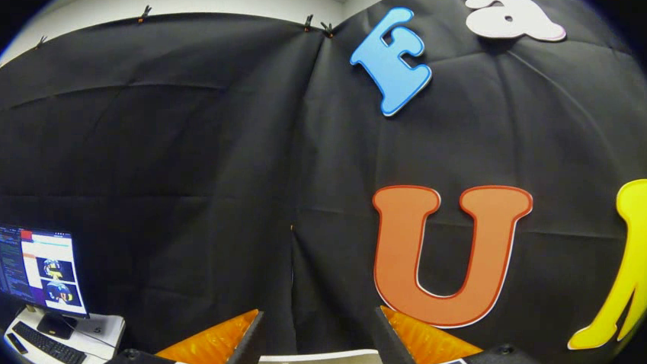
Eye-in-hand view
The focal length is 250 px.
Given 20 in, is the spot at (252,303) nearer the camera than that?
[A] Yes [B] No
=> [B]
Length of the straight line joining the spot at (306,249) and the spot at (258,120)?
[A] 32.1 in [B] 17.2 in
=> [B]
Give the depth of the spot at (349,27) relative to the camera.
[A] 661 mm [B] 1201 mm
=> [A]
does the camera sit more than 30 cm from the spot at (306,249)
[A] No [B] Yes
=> [B]
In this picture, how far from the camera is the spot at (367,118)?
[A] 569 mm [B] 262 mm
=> [A]
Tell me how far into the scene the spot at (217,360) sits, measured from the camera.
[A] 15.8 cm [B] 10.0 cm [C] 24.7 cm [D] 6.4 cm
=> [D]
